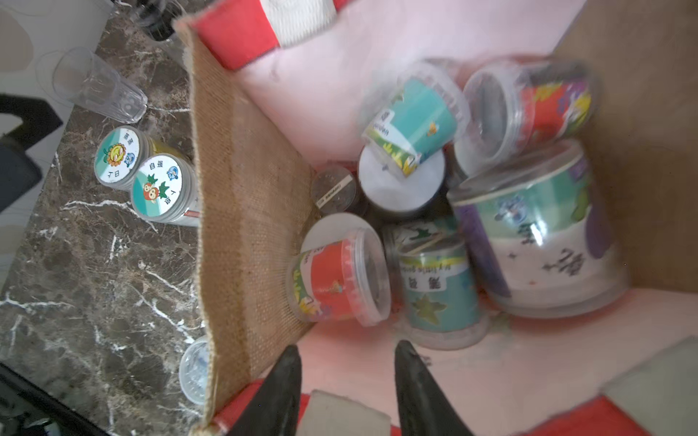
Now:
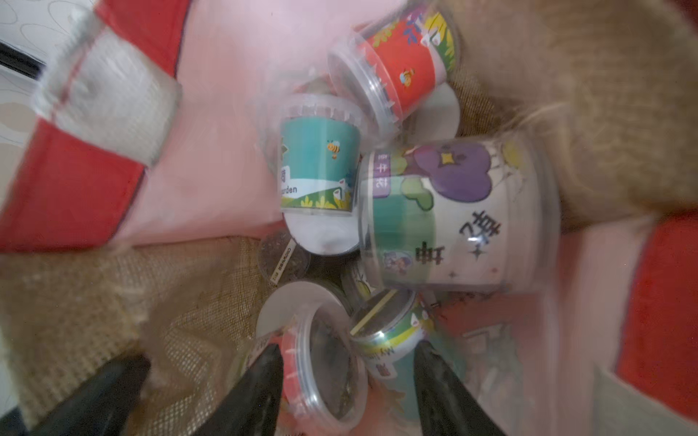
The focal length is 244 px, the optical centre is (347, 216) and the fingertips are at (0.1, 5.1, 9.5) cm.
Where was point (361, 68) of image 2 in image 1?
[514, 101]
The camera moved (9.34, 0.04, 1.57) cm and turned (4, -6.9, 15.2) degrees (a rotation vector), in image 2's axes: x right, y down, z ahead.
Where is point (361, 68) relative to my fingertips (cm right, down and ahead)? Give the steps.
Match in image 1: (514, 101)
Lens distortion: small
With the camera's turn undone = (514, 101) rotated by (-4, 6.9, -15.2) degrees = (516, 67)
Disparity in x = 516 − 361 = 155 px
Pixels from centre = 516 − 347 = 169 px
Depth = (focal length × move right − pixels from centre × move ahead) / disparity = (244 × 9.34 − 169 × 1.57) / 155 = (2278.96 − 265.33) / 155 = 2013.63 / 155 = 13.0 cm
Right of the camera ≈ 0.7 cm
Down from the camera ≈ -7.3 cm
Offset = (right, down, depth) − fingertips = (0.7, -7.3, 13.0) − (0.1, 5.1, 9.5) = (0.6, -12.4, 3.5) cm
If I closed now, would that point be between the fingertips? no
